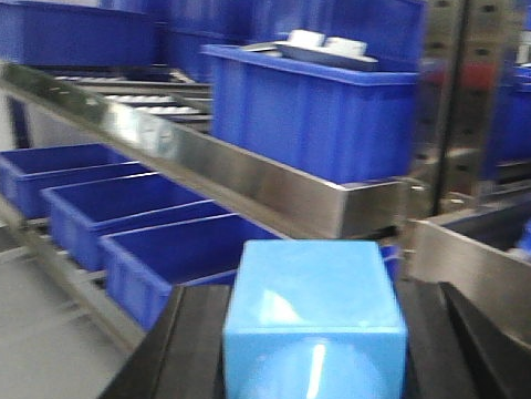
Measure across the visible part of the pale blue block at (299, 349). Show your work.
Physical span ≈ 3.1 cm
Opposite edges: (224, 349), (406, 349)
Span in pixels = 406 - 224 = 182 px
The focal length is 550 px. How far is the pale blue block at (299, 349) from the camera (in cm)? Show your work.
Depth = focal length · physical span / span in pixels = 550 · 3.1 / 182 = 9.4 cm
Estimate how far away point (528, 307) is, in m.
0.558
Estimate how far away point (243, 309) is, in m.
0.098
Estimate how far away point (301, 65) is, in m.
0.763
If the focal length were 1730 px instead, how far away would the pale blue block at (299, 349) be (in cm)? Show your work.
Depth = focal length · physical span / span in pixels = 1730 · 3.1 / 182 = 29.5 cm
